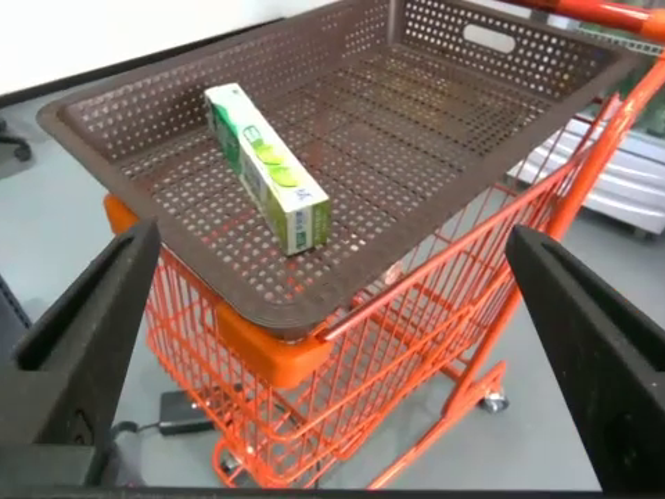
Tell me the distance from the viewpoint to the green toothpaste box. Round it.
0.38 metres
Point (103, 151) is how far from the camera? Round it.
0.44 metres
Which sits further from the lens, point (56, 115) or point (389, 126)?
Point (389, 126)
